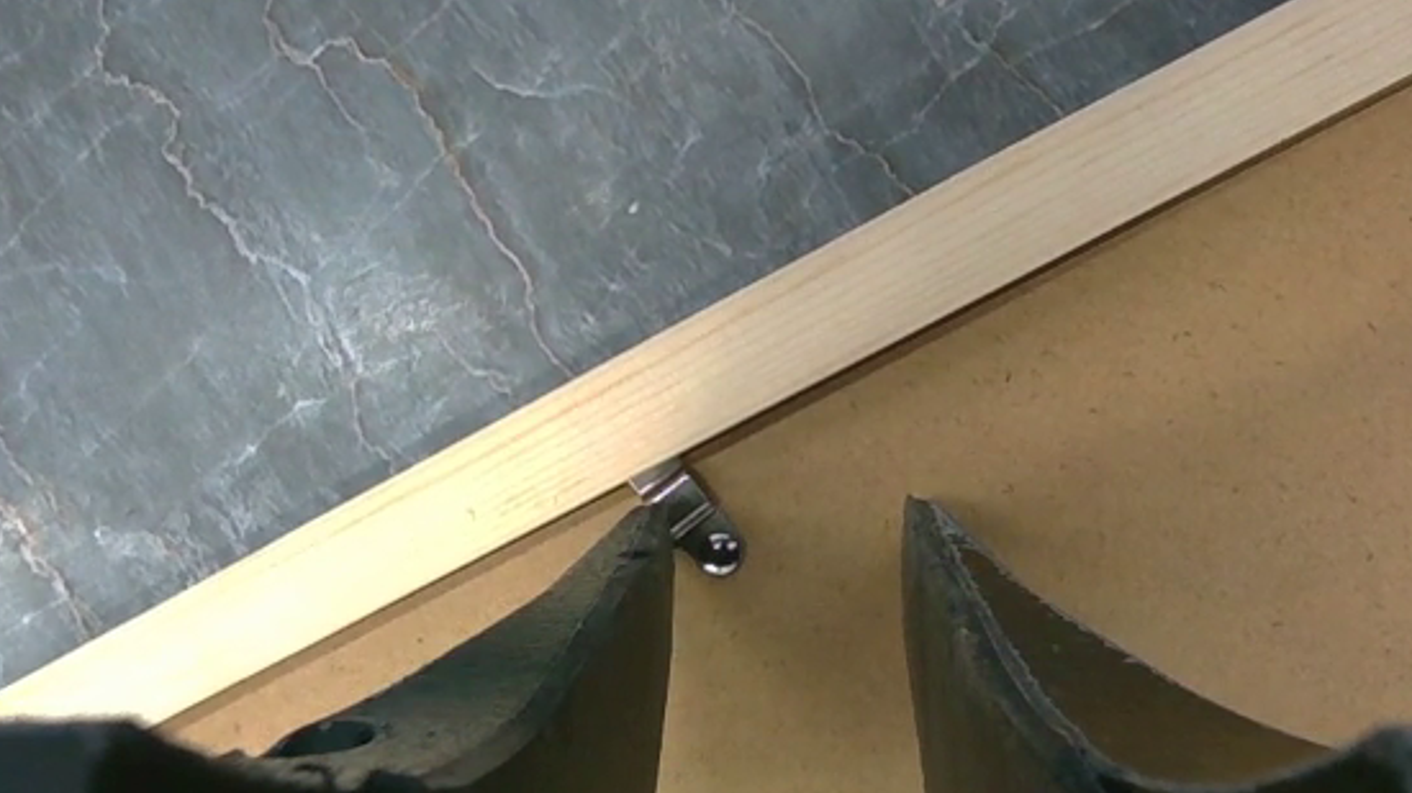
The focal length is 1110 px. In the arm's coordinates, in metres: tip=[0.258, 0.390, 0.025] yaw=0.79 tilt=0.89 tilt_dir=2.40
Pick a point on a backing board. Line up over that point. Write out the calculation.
Backing board: pixel (1385, 291)
Spot straight below the gripper: (795, 513)
Offset right in the image ≈ 0.084 m
Offset up in the image ≈ 0.031 m
Image right, in the arm's axes = (cos(yaw), sin(yaw)) = (cos(0.79), sin(0.79)) = (0.704, 0.710)
Image up, in the arm's axes = (-sin(yaw), cos(yaw)) = (-0.710, 0.704)
Move = offset right * image right + offset up * image up = 0.084 * (0.704, 0.710) + 0.031 * (-0.710, 0.704) = (0.037, 0.081) m
New position = tip + move = (0.258, 0.390) + (0.037, 0.081) = (0.295, 0.471) m
Distance to move = sqrt(0.037^2 + 0.081^2) = 0.089 m
Lined up before moving (within 0.02 m)? 0.089 >= 0.02, so no
